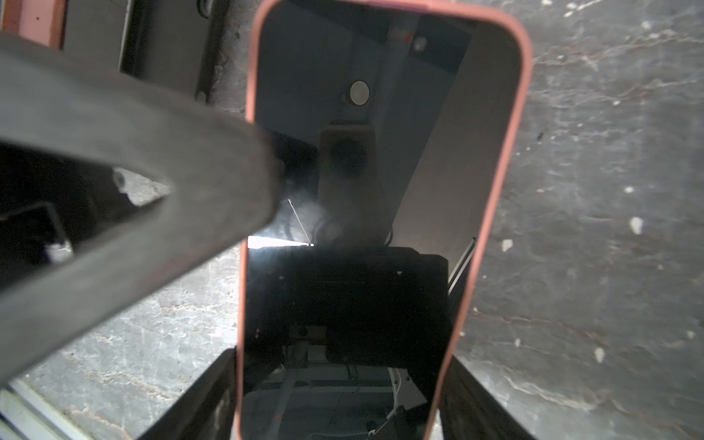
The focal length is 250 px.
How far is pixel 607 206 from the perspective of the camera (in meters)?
0.11

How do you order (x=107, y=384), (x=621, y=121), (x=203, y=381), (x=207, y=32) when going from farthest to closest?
(x=107, y=384), (x=207, y=32), (x=621, y=121), (x=203, y=381)

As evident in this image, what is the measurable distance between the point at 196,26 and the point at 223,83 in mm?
41

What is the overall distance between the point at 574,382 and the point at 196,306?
217mm

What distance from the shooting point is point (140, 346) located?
0.19 meters

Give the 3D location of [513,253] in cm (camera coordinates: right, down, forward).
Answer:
(8.7, 1.5, 12.1)

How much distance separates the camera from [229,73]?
16.2 centimetres

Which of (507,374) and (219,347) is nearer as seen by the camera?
(507,374)

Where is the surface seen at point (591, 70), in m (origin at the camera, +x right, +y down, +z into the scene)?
(0.116, -0.064, 0.112)

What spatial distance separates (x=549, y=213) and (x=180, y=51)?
23.8cm

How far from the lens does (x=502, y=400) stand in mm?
123

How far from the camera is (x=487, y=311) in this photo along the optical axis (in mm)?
124

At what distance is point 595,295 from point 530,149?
0.07 meters

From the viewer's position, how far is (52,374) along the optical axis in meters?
0.21

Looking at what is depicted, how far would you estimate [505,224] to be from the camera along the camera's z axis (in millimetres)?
122

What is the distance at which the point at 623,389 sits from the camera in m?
0.11

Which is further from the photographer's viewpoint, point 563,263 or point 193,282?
point 193,282
